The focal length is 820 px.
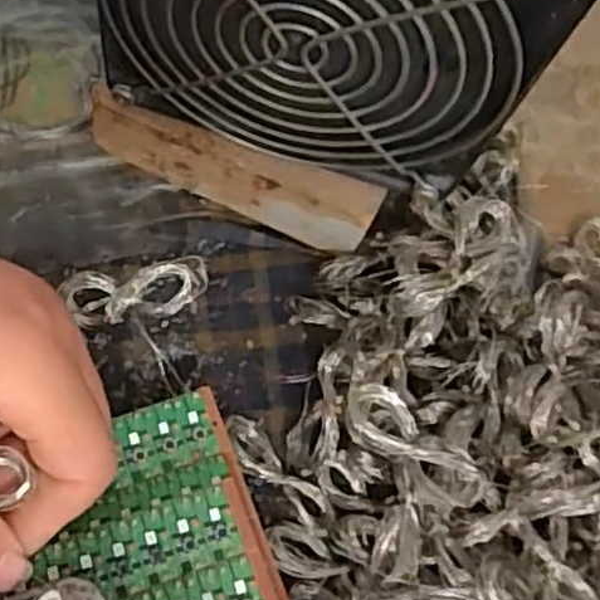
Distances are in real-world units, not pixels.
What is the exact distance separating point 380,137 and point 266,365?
9.2cm

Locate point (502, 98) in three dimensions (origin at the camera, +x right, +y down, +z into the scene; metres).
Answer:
(0.051, -0.052, 0.222)

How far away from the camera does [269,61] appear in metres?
0.230

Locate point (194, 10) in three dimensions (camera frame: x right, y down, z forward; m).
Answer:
(-0.029, -0.079, 0.220)

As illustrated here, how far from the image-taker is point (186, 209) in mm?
308

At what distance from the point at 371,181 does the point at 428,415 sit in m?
0.079

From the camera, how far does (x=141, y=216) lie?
30.2 centimetres

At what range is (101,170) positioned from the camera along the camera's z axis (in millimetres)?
310

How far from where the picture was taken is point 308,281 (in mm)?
309

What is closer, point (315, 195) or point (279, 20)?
point (279, 20)

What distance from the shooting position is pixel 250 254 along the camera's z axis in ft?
1.008

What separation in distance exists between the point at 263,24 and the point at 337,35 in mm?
20

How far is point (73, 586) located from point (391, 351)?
12.4 centimetres

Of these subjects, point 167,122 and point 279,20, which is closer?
point 279,20

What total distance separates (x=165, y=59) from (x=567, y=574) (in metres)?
0.190

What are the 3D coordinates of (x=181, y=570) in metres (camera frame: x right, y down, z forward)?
(-0.035, 0.079, 0.238)

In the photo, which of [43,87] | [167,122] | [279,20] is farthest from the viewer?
[43,87]

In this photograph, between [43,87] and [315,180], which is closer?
[315,180]

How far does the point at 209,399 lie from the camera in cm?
26.6

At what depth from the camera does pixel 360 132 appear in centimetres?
25.1

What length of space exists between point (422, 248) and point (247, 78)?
0.088 metres

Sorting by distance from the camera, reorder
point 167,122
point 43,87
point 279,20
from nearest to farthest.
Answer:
point 279,20
point 167,122
point 43,87

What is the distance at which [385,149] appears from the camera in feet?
0.840
